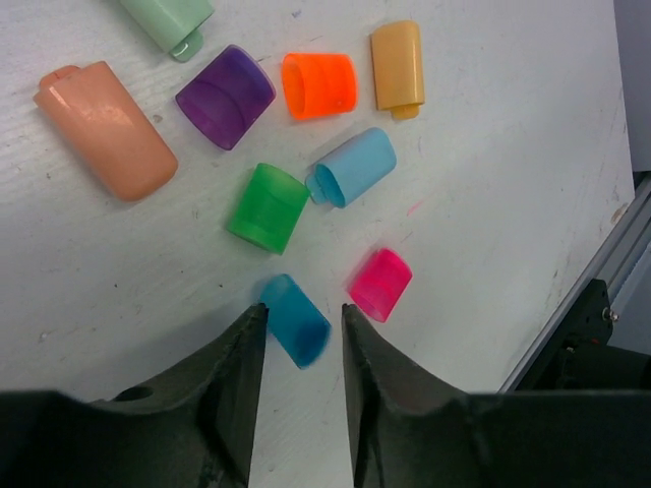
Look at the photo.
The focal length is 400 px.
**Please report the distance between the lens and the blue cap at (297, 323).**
About 15.2 centimetres from the camera.

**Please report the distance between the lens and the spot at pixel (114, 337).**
About 14.1 centimetres from the camera.

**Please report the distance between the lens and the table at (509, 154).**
About 28.8 centimetres from the camera.

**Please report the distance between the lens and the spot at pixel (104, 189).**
About 13.5 centimetres from the camera.

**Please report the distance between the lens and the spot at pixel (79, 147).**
About 12.0 centimetres from the camera.

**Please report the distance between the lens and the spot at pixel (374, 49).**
About 19.7 centimetres from the camera.

